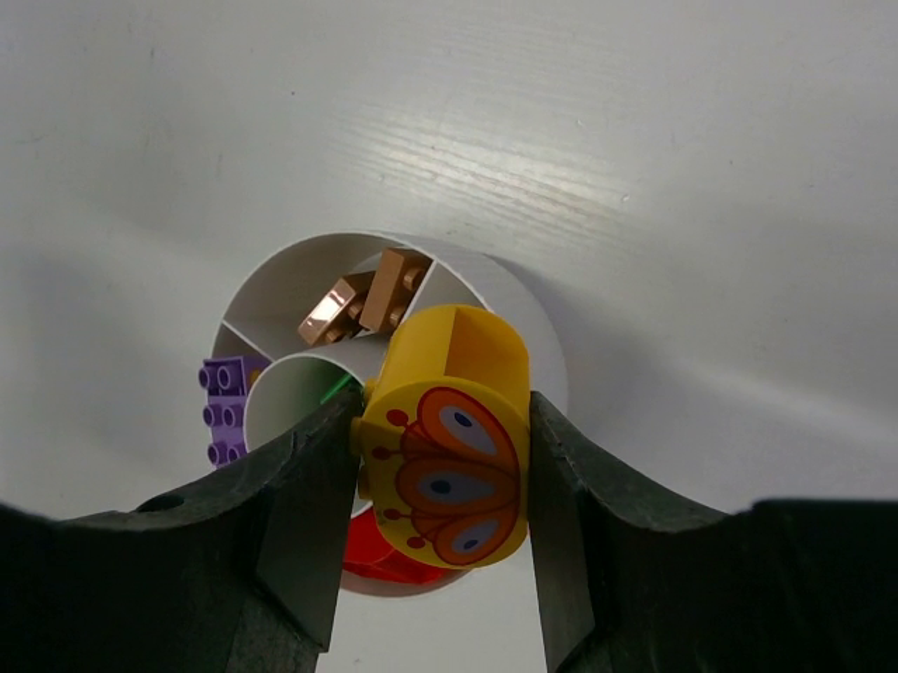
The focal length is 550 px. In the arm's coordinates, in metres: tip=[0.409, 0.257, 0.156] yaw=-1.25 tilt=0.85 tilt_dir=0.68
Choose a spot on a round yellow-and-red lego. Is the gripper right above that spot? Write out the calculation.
Round yellow-and-red lego: at (449, 438)
Where the gripper would land: (440, 401)
Error right in the image ≈ 0.010 m
Error up in the image ≈ -0.003 m
Image right, in the arm's axes = (cos(yaw), sin(yaw)) = (cos(-1.25), sin(-1.25)) = (0.315, -0.949)
Image up, in the arm's axes = (-sin(yaw), cos(yaw)) = (0.949, 0.315)
Move = error right * image right + error up * image up = 0.010 * (0.315, -0.949) + (-0.003) * (0.949, 0.315) = (0.000, -0.010) m
New position = tip + move = (0.409, 0.257) + (0.000, -0.010) = (0.409, 0.247) m
Distance to move = sqrt(0.000^2 + (-0.010)^2) = 0.010 m
Lined up (within 0.02 m)? 0.010 < 0.02, so yes
